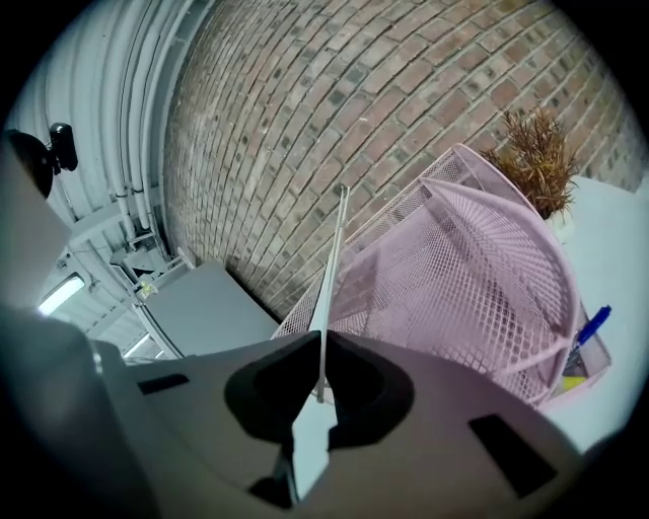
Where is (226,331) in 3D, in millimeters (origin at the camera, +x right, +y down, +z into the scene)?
(-497, 379, 656)

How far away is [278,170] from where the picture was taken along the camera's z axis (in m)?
0.461

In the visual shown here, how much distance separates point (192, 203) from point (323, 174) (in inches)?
37.10

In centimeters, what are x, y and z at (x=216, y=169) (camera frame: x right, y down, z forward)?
(-50.1, -40.8, 56.6)

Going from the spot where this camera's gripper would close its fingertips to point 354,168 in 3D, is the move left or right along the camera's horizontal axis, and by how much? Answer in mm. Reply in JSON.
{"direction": "right", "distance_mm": 87}

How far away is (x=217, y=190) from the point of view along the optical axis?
62.5 cm

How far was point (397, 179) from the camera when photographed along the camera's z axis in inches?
13.48

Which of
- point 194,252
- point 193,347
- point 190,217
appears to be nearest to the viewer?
point 193,347

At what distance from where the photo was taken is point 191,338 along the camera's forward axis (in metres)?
0.531

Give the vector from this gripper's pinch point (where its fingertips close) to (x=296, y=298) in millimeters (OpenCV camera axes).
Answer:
(-135, 157, 652)

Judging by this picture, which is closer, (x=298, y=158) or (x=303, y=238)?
(x=298, y=158)

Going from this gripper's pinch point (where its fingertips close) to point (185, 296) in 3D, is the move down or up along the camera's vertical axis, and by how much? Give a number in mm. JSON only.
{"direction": "down", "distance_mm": 145}

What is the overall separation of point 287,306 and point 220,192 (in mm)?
700

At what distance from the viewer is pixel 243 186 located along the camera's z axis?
55.1 cm

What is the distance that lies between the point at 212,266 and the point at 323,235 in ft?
2.361

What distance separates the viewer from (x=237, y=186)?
56.2 centimetres

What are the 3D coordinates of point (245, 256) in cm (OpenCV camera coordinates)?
(-42.6, -0.3, 77.7)

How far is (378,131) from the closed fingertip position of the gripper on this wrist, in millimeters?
434

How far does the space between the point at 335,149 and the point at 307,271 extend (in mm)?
451

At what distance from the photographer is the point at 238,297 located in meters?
0.794

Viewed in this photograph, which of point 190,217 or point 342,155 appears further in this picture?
point 190,217

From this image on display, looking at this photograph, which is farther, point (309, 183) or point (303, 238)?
point (303, 238)

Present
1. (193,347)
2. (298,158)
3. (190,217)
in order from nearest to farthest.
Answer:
(298,158) → (193,347) → (190,217)

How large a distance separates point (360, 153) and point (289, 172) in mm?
231

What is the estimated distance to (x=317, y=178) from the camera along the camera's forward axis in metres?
0.426

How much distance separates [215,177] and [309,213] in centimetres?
53.7

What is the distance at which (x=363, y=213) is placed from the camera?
1.389 feet
